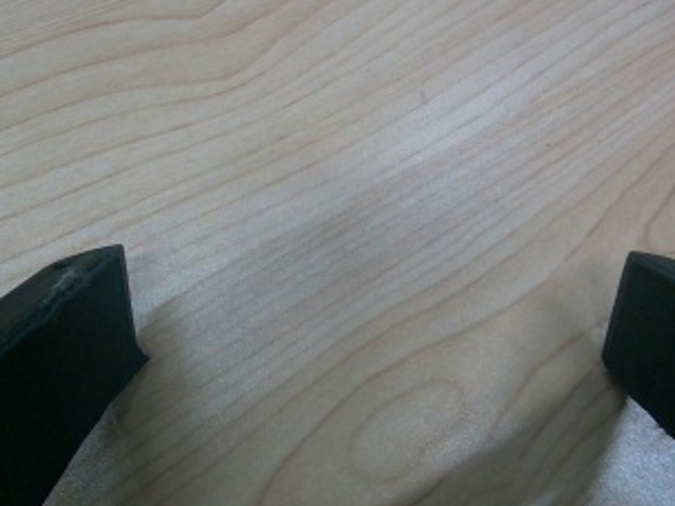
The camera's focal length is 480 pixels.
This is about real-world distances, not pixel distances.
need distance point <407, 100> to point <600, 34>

~2.4 in.

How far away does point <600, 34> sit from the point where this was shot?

~5.3 in.

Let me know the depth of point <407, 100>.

~4.8 in.

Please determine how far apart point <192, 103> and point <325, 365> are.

~2.9 in.

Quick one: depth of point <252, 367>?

~3.7 in.

